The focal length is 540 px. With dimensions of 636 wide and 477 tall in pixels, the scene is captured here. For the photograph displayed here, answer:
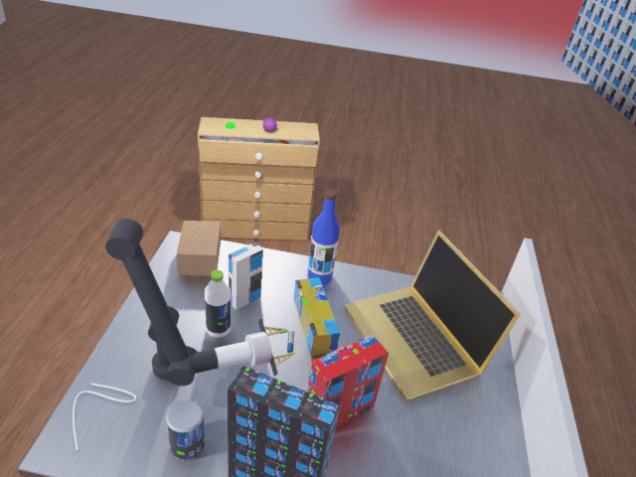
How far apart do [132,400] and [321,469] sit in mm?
509

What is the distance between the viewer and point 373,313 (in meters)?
1.515

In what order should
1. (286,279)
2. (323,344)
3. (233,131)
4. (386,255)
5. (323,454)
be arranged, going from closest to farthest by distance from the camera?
(323,454), (323,344), (286,279), (233,131), (386,255)

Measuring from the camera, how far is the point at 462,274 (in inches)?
56.38

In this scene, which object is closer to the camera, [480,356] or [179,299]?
[480,356]

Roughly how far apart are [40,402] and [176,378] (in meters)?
1.177

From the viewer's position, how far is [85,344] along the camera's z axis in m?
2.229

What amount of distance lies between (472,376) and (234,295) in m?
0.652

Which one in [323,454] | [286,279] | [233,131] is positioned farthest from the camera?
[233,131]

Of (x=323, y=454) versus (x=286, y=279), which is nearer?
(x=323, y=454)

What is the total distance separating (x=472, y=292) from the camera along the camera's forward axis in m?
1.403

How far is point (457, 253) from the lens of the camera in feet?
4.746

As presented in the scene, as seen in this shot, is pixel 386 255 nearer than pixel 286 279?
No

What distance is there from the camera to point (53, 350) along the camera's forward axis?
2189 millimetres

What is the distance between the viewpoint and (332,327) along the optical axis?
1.374 m

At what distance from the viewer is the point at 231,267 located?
4.648 feet

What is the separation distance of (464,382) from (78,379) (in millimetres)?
937

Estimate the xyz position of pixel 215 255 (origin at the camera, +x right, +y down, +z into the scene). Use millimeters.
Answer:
(-291, 49, 1537)

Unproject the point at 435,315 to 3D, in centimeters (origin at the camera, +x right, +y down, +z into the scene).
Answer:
(32.9, 21.6, 152.5)

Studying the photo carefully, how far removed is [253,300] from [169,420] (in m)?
0.490

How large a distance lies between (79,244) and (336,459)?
2007mm

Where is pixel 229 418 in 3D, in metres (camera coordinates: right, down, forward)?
(-0.161, 0.326, 0.984)

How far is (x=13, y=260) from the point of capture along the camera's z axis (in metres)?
2.567
